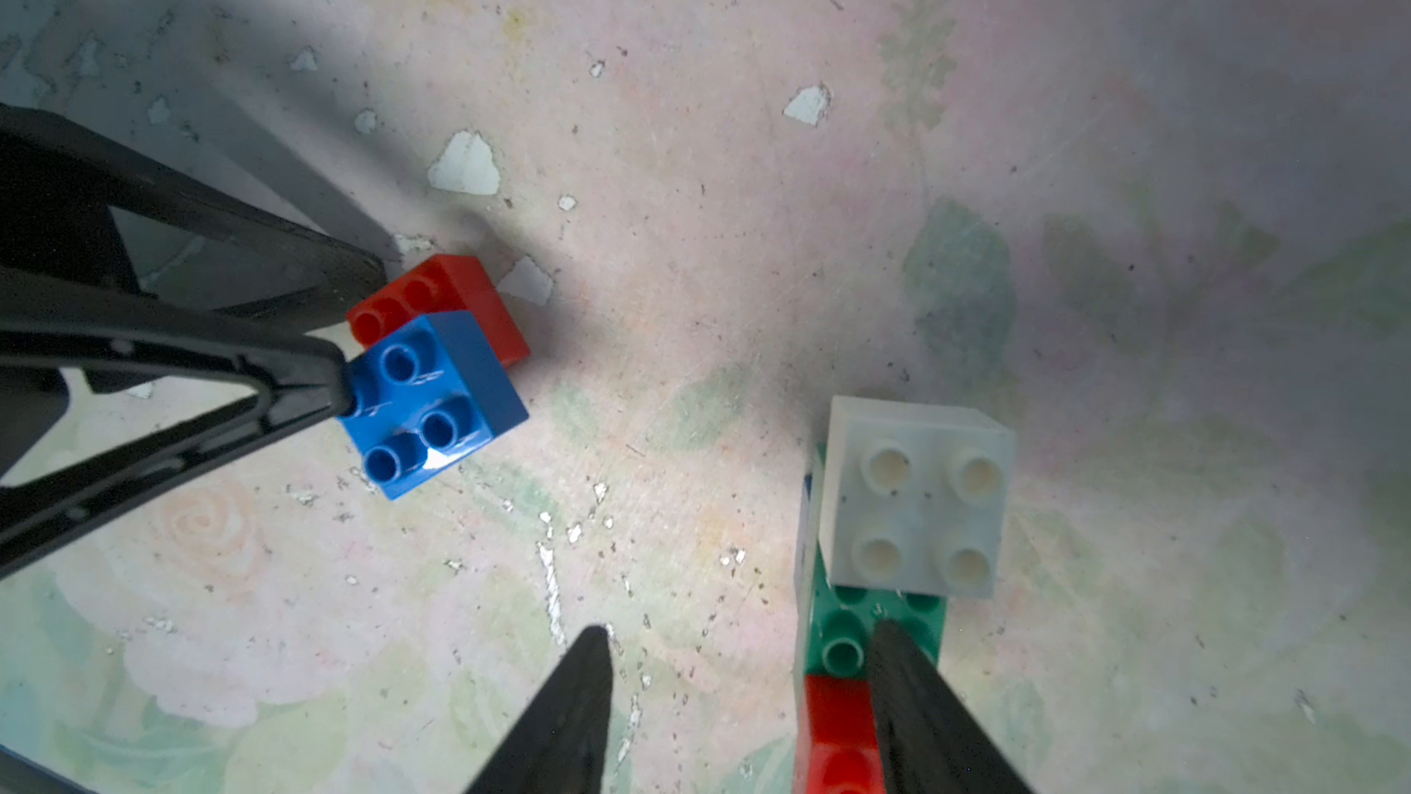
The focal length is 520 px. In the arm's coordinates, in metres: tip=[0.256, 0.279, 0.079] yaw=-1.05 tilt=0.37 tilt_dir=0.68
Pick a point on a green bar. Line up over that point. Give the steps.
Green bar: pixel (842, 626)
Spot straight below the gripper: (744, 497)
Gap right in the picture ≈ 0.024 m
Gap up in the picture ≈ -0.013 m
Picture right, in the arm's axes = (cos(yaw), sin(yaw)) = (cos(-1.05), sin(-1.05)) = (0.498, -0.867)
Picture up, in the arm's axes = (-sin(yaw), cos(yaw)) = (0.867, 0.498)
Move = gap right · picture right + gap up · picture up = 0.024 · (0.498, -0.867) + (-0.013) · (0.867, 0.498) = (0.001, -0.027) m
New position = tip + move = (0.256, 0.279) + (0.001, -0.027) = (0.257, 0.252) m
Distance to move = √(0.001² + (-0.027)²) = 0.027 m
Already lined up (within 0.02 m)? 0.027 ≥ 0.02, so no
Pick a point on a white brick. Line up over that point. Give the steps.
White brick: pixel (918, 501)
Spot straight below the gripper: (744, 497)
Gap right in the picture ≈ 0.034 m
Gap up in the picture ≈ 0.023 m
Picture right, in the arm's axes = (cos(yaw), sin(yaw)) = (cos(-1.05), sin(-1.05)) = (0.498, -0.867)
Picture up, in the arm's axes = (-sin(yaw), cos(yaw)) = (0.867, 0.498)
Move = gap right · picture right + gap up · picture up = 0.034 · (0.498, -0.867) + 0.023 · (0.867, 0.498) = (0.037, -0.018) m
New position = tip + move = (0.256, 0.279) + (0.037, -0.018) = (0.293, 0.261) m
Distance to move = √(0.037² + (-0.018)²) = 0.041 m
Already lined up (within 0.02 m)? 0.041 ≥ 0.02, so no
